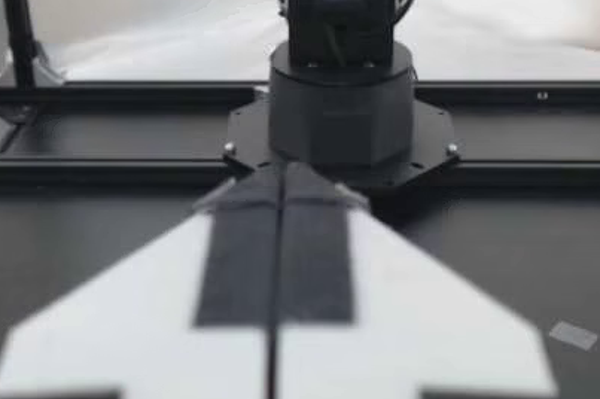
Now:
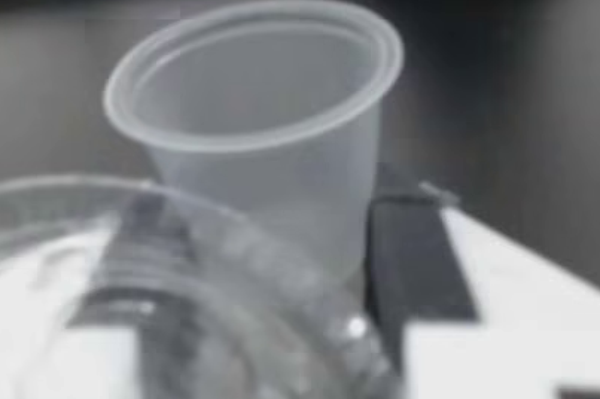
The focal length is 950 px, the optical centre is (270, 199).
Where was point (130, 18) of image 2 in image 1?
[104, 219]
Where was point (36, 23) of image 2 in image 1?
[31, 213]
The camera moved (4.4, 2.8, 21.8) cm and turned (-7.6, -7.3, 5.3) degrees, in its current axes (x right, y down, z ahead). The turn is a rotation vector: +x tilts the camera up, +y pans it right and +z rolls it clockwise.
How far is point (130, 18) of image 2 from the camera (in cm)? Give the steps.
In image 1: (104, 219)
Lens distortion: small
With the camera's turn undone = (104, 219) rotated by (7.6, 7.3, -5.3) degrees = (223, 103)
Disparity in x = 223 - 130 = 93 px
Pixels from centre = 223 - 270 = -47 px
Depth = (focal length · move right - pixels from centre · move ahead) / disparity = (950 · 4.4 - (-47) · 21.8) / 93 = (4180 - (-1024.6)) / 93 = 5204.6 / 93 = 56.0 cm
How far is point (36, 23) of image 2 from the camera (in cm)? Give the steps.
In image 1: (31, 213)
Lens distortion: small
With the camera's turn undone = (31, 213) rotated by (7.6, 7.3, -5.3) degrees = (152, 104)
Disparity in x = 152 - 36 = 116 px
Pixels from centre = 152 - 270 = -118 px
Depth = (focal length · move right - pixels from centre · move ahead) / disparity = (950 · 4.4 - (-118) · 21.8) / 116 = (4180 - (-2572.4)) / 116 = 6752.4 / 116 = 58.2 cm
